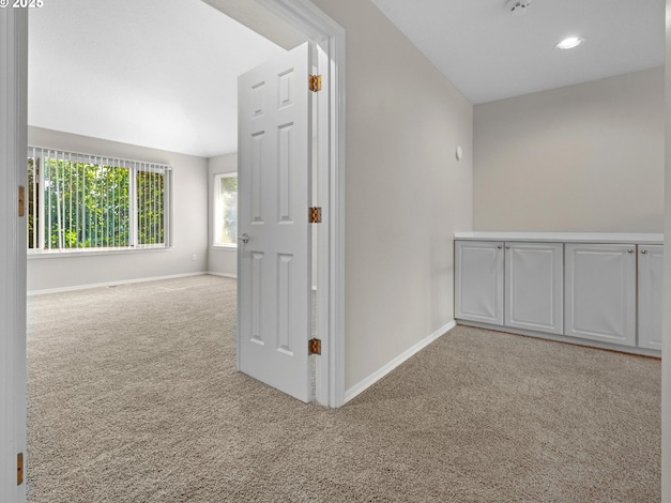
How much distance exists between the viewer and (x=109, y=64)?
324 cm

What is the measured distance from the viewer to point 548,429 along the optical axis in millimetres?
1718

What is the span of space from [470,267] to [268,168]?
90.3 inches

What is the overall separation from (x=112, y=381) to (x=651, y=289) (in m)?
3.87

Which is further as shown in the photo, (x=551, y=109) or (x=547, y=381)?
(x=551, y=109)

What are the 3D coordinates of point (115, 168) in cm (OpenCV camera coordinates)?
(-371, -140, 594)

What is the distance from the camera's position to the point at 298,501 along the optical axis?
126 cm

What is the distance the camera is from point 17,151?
89cm

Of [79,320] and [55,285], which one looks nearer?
[79,320]

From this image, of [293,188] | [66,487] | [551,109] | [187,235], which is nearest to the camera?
[66,487]

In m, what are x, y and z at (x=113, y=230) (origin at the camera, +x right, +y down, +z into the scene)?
(-3.74, -0.35, 5.96)

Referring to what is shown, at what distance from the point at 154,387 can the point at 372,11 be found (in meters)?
2.71

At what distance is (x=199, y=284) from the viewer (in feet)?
20.0

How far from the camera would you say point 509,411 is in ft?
6.20

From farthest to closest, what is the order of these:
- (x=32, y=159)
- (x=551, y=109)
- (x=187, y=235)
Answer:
(x=187, y=235), (x=32, y=159), (x=551, y=109)

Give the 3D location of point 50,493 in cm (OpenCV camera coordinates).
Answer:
(-103, 88, 128)

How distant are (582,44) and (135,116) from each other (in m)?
5.00

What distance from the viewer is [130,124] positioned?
504cm

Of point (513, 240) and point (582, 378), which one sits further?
point (513, 240)

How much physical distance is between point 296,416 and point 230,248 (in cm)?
550

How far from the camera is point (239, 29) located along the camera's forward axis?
2.70 meters

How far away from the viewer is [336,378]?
6.32ft

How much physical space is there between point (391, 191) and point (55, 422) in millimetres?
2290
